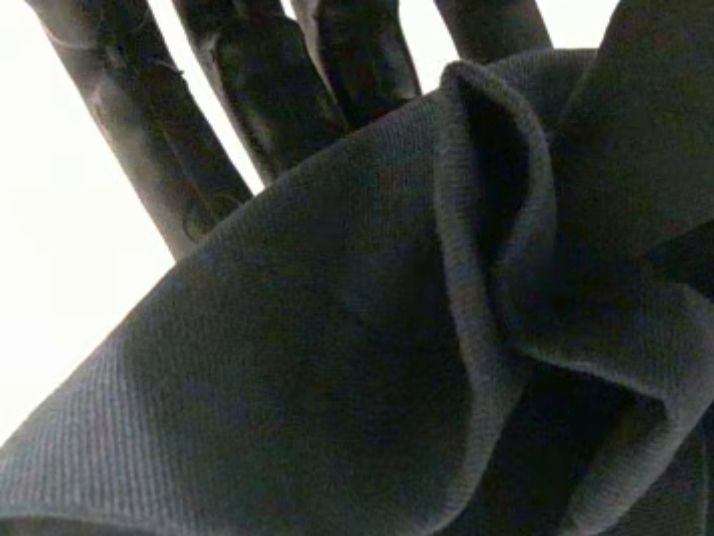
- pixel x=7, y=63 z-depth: 64.3 cm.
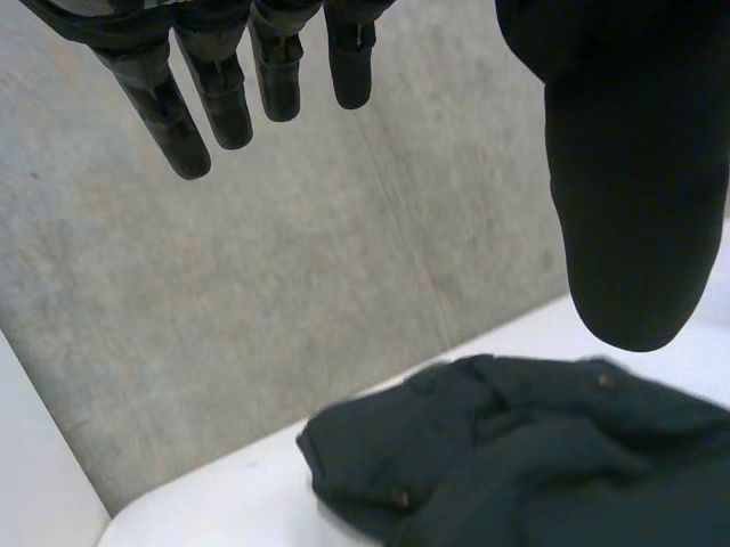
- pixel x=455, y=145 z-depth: 69.3 cm.
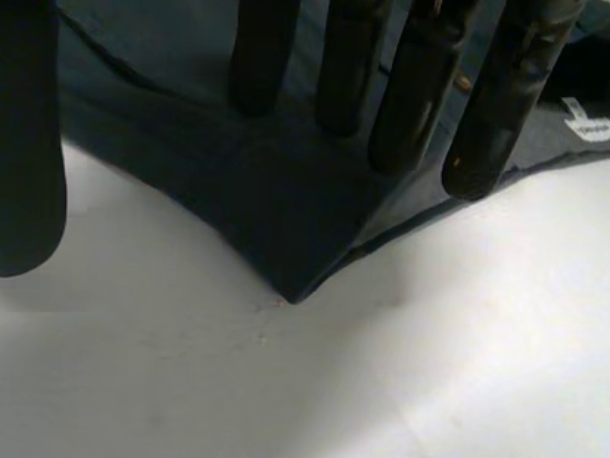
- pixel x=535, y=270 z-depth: 30.1 cm.
